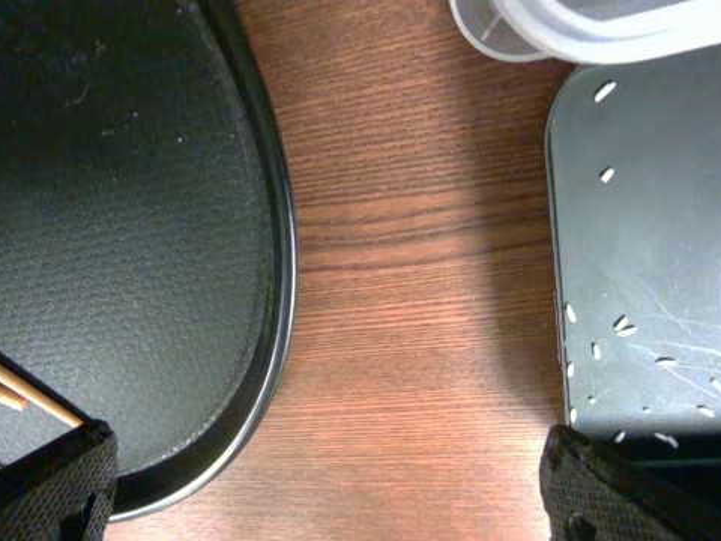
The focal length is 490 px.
If the end effector should aim straight at the shallow black tray at (71, 215), what in-plane move is needed? Give it in m. Round it.
Answer: 0.11 m to the left and 0.00 m up in the gripper frame.
How much further along its pointing direction must the tool tip go to reach the level of the shallow black tray at (71, 215)? Give it in m. Round it.
Answer: 0.13 m.
